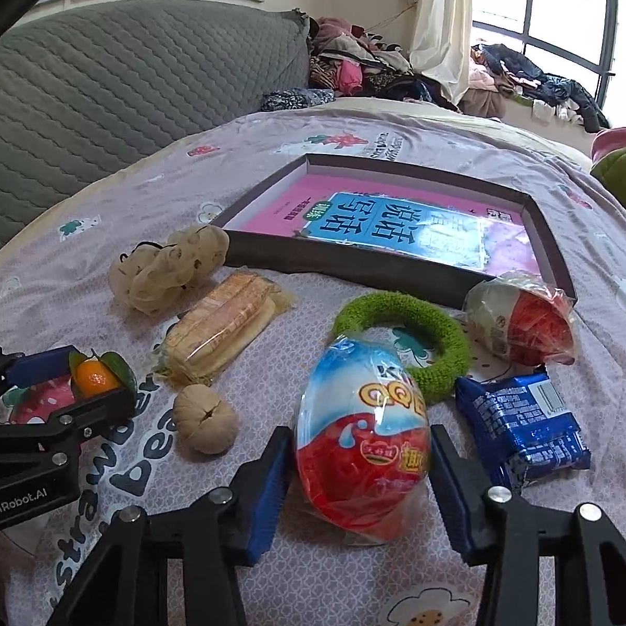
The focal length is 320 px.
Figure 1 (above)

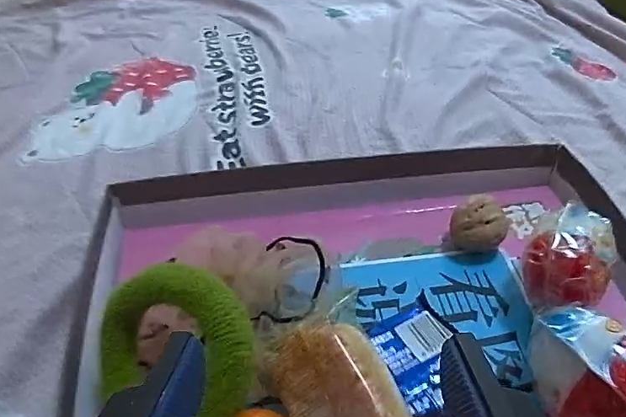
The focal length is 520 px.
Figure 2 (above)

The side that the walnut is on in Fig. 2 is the right.
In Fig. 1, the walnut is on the left.
